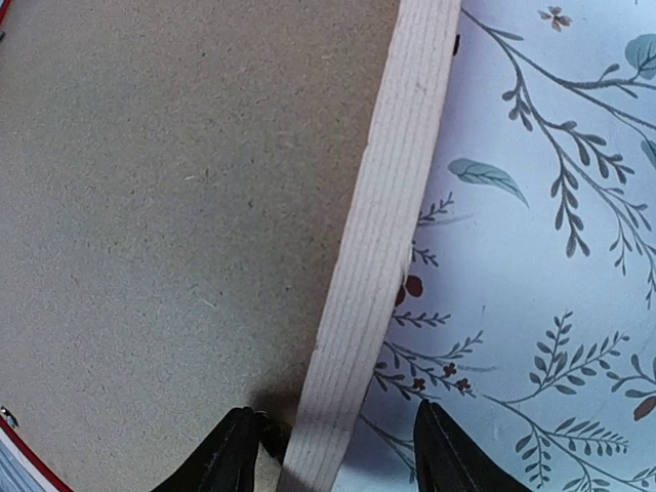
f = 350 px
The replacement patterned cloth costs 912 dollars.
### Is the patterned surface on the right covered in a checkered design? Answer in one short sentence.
No, it has a leafy plant design.

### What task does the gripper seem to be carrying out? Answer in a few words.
Gripping a wooden strip

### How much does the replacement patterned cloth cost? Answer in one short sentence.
It costs 912 dollars.

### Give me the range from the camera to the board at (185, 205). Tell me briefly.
About 111 millimetres from the camera.

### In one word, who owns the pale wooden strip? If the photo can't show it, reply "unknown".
Unknown

